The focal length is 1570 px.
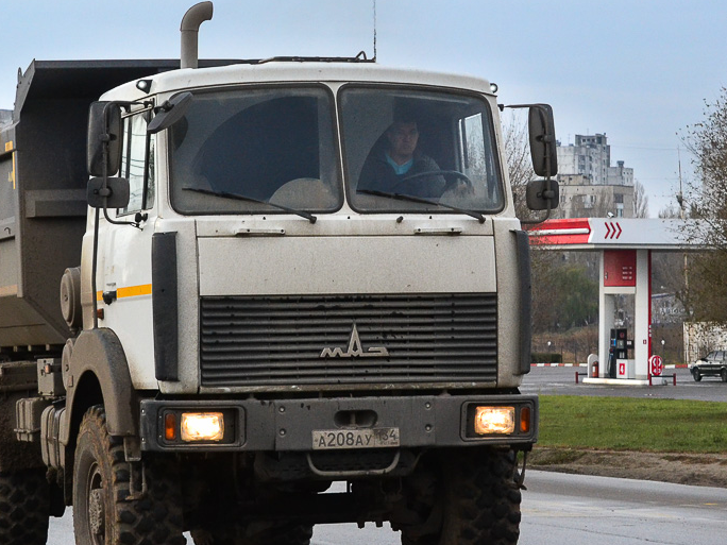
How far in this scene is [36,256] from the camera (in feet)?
34.9

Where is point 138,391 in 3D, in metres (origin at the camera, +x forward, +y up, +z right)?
(8.58, -0.65, -1.23)

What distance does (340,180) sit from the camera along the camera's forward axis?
8.60m

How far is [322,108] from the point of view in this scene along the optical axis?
8.73m

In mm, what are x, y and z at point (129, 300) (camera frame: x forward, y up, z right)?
(8652, -153, -1296)

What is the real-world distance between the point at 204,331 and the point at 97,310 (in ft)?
4.33

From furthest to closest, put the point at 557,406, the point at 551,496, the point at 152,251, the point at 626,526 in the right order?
the point at 557,406 > the point at 551,496 > the point at 626,526 > the point at 152,251

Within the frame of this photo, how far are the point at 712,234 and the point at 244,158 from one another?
27772 mm

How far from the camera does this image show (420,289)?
27.7 ft

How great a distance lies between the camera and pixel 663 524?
14.7 m

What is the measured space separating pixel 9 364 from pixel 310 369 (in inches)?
152

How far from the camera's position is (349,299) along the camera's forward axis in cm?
835

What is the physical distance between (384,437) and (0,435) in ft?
13.5

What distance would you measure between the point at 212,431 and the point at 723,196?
1095 inches

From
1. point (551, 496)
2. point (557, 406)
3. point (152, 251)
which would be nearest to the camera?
point (152, 251)

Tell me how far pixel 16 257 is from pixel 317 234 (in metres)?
3.18

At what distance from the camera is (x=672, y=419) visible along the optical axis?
33054 mm

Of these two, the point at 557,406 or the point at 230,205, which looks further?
the point at 557,406

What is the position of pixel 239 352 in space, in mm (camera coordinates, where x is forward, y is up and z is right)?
(8218, -418, -649)

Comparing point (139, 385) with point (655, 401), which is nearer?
point (139, 385)

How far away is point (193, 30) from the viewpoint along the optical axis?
10066mm

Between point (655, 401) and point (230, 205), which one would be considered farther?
point (655, 401)

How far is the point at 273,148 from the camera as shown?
28.2ft
